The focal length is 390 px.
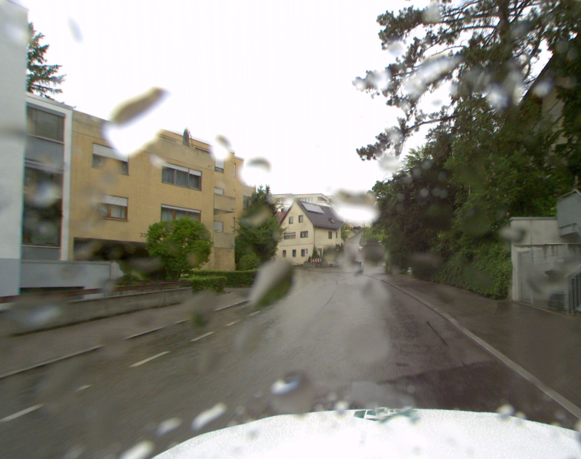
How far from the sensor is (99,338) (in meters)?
8.98

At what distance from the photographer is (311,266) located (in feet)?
218

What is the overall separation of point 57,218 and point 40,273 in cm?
546

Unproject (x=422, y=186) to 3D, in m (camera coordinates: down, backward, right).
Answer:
(-2.95, -25.80, 9.10)

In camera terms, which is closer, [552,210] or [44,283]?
[552,210]

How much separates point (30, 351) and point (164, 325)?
314cm

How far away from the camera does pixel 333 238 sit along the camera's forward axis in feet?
235

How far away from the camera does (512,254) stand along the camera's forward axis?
11.8 meters

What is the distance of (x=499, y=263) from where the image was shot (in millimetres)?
12757

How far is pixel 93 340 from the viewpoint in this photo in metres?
8.77

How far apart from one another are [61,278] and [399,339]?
1678 centimetres

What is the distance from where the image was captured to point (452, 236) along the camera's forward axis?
19.2 meters

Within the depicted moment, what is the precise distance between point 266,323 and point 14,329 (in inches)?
194

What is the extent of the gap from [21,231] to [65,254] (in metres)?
8.96

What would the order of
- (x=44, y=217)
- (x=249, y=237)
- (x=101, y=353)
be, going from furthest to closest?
(x=249, y=237), (x=44, y=217), (x=101, y=353)

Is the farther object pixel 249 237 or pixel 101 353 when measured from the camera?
pixel 249 237

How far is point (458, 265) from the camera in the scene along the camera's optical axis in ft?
61.0

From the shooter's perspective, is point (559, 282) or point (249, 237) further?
point (249, 237)

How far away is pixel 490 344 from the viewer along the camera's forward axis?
20.3 feet

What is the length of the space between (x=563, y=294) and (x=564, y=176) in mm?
8427

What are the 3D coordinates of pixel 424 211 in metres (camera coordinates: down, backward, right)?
(-1.20, -24.91, 8.95)

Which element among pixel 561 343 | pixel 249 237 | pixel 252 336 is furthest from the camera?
pixel 249 237

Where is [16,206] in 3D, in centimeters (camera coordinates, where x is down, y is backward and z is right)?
(-63, -1529, -857)
